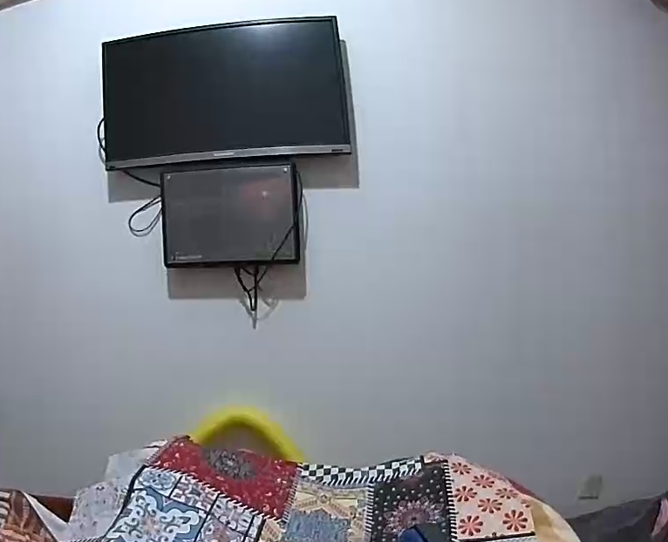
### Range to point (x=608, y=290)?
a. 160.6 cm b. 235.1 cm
a

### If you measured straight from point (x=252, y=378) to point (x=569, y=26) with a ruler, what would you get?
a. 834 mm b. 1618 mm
b

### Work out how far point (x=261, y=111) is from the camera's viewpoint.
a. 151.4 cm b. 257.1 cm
a

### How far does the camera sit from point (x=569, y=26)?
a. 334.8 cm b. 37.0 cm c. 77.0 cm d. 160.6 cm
d

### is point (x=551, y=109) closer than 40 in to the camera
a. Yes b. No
b

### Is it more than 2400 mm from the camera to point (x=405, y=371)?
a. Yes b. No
b

